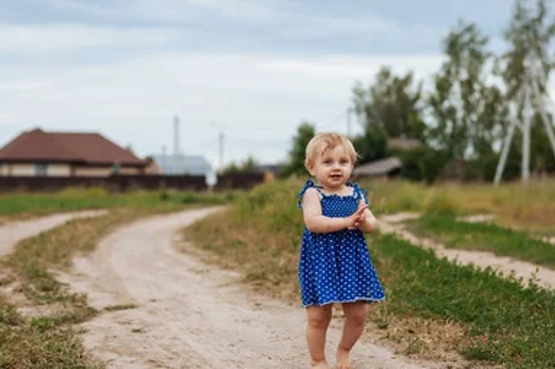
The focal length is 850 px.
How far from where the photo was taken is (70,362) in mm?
5850

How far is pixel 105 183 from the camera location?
4830 cm

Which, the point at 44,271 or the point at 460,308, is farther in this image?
the point at 44,271

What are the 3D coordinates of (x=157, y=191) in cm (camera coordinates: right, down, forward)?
(-685, 41, 4943)

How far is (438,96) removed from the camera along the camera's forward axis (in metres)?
57.5

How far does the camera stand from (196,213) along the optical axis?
28760 mm

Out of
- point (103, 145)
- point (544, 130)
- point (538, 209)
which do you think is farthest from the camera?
point (103, 145)

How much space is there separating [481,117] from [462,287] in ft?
163

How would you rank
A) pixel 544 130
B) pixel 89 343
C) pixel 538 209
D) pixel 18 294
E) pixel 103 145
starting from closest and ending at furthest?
pixel 89 343, pixel 18 294, pixel 538 209, pixel 544 130, pixel 103 145

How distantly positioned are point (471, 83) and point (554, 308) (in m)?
51.2

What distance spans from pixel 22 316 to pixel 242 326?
1.98m

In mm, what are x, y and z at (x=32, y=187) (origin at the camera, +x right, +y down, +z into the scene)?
(-12583, 143, 45035)

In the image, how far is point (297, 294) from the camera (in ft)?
31.0

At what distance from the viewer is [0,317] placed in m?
7.52

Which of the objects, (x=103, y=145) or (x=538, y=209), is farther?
(x=103, y=145)

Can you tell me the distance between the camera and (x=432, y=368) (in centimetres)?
587

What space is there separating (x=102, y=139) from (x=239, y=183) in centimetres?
1949

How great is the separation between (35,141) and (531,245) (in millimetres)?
58178

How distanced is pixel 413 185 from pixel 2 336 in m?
23.2

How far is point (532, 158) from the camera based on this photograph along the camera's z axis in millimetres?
50314

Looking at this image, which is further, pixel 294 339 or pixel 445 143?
pixel 445 143

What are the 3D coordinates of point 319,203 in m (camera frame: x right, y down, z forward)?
(0.29, 0.13, 5.79)

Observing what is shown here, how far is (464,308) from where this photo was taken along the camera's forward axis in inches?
295
